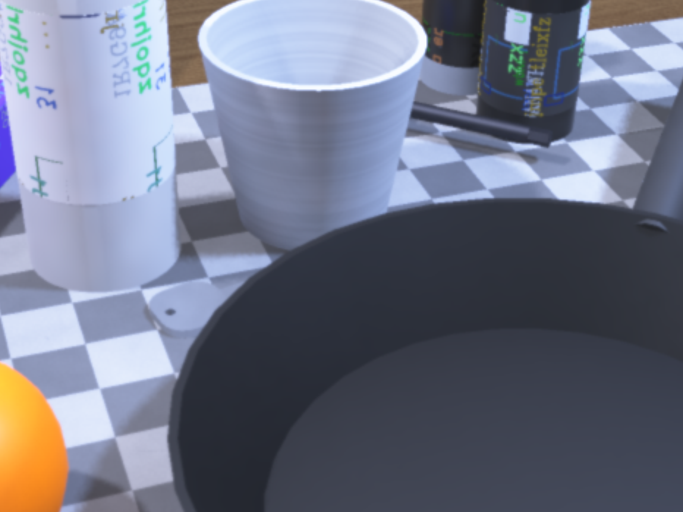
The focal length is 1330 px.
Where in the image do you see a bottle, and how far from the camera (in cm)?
[537,13], 58.1 cm

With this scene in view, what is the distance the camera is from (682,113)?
0.529 m

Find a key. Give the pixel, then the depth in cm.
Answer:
(188, 307), 50.5 cm

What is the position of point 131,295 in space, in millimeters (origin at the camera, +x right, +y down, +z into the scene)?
(-81, 15, 516)

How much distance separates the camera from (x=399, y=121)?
1.701 feet

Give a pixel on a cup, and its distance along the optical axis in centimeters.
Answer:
(307,132), 49.9 centimeters

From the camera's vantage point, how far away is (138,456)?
1.451ft

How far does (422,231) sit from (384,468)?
0.096 m

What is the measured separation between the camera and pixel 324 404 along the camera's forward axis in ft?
1.506

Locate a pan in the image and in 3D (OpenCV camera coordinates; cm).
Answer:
(581, 456), at (8.0, 6.7, 43.8)

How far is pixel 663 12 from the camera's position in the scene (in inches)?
112.74

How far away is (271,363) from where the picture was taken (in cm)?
44.7

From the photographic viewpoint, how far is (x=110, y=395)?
468 millimetres

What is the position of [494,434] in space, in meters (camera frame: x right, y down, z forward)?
(0.052, 0.061, 0.447)

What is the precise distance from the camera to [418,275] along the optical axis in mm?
487
